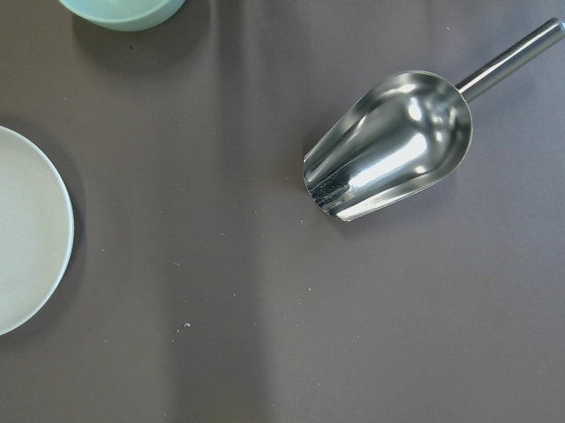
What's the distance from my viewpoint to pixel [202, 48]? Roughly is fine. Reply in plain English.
39 centimeters or so.
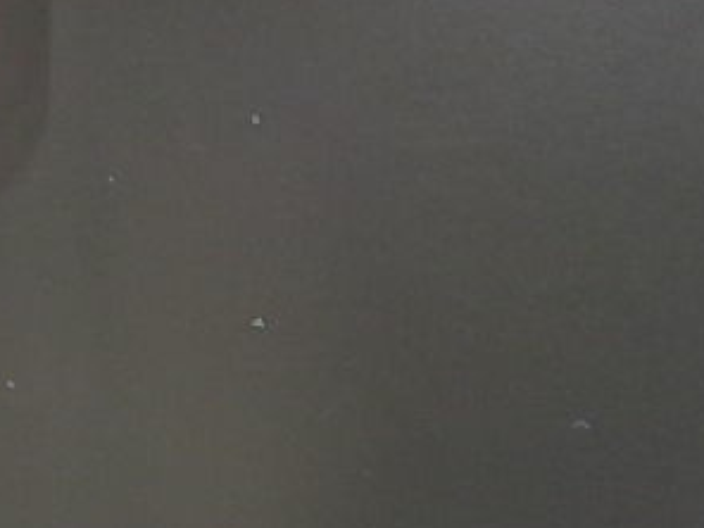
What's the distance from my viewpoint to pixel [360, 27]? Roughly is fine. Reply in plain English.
30 centimeters or so.
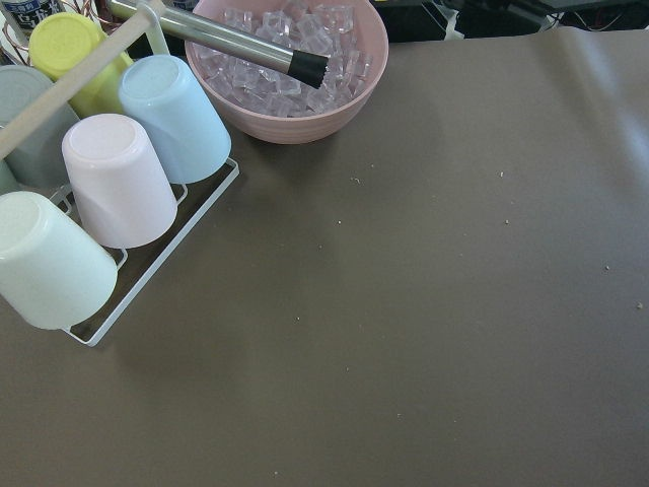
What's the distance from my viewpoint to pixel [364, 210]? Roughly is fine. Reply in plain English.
51 centimeters or so.
